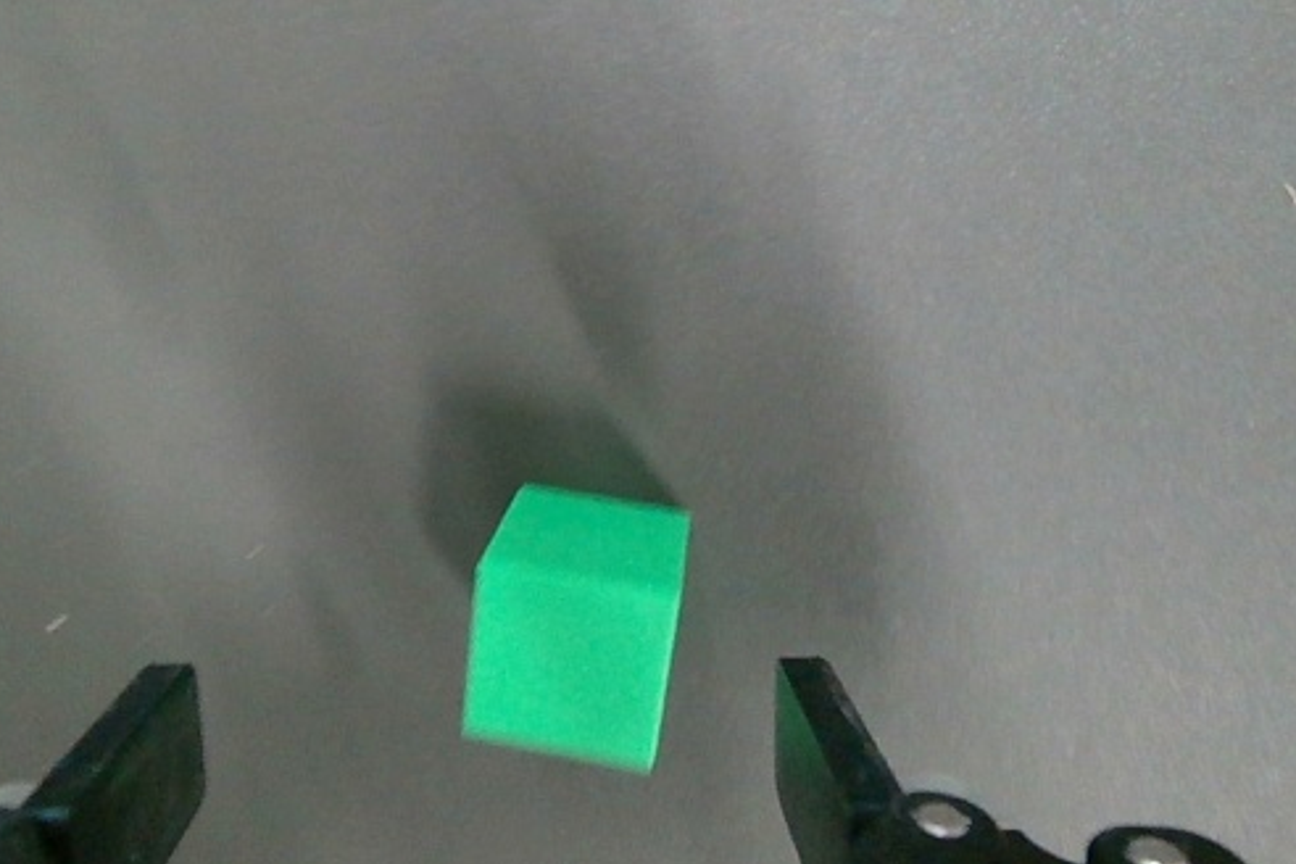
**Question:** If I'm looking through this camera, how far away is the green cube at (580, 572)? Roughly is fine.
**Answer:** around 18cm

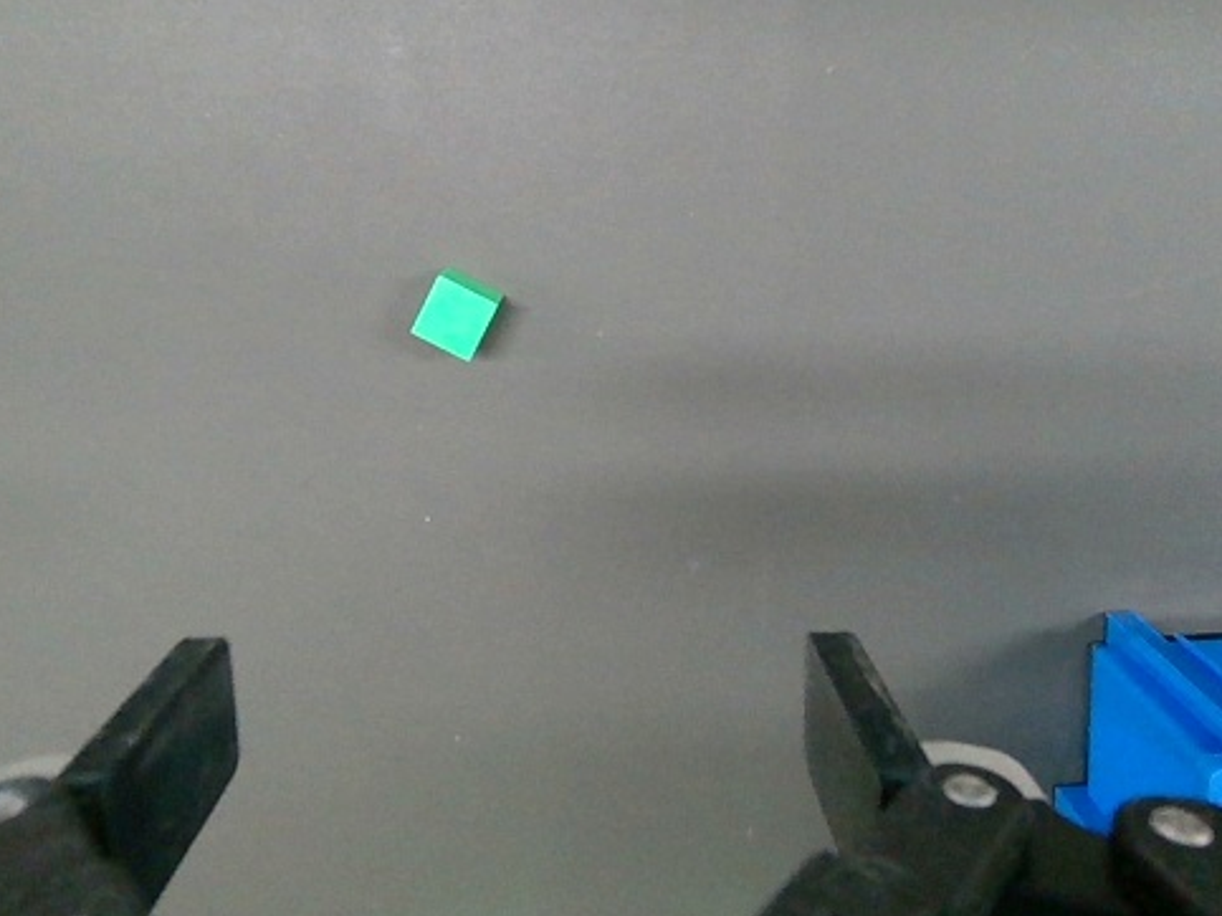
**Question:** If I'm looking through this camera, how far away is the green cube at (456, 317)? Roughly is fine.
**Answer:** around 54cm

